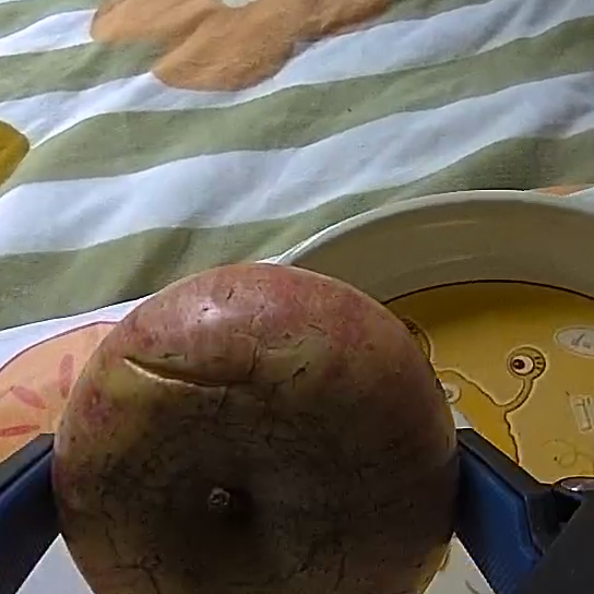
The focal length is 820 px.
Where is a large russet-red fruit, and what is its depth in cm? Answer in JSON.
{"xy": [256, 467], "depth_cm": 11.2}
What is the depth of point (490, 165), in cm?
56.5
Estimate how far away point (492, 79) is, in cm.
63.1
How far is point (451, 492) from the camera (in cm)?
11.8
